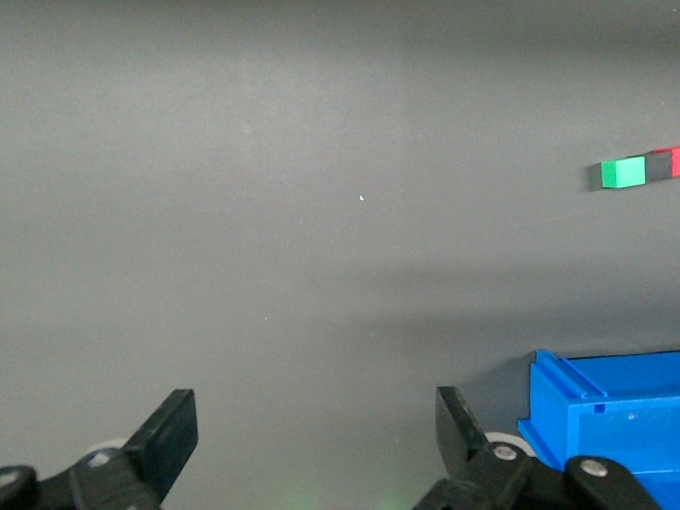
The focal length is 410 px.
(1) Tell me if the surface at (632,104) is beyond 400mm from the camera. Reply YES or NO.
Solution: YES
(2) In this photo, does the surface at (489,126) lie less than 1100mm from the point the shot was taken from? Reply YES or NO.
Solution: YES
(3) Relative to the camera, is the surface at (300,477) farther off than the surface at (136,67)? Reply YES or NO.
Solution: YES
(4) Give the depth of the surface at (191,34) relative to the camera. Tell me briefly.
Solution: It's 532mm away.
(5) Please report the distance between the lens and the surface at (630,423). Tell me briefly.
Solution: It's about 632mm away.
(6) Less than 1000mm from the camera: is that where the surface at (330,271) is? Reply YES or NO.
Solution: YES
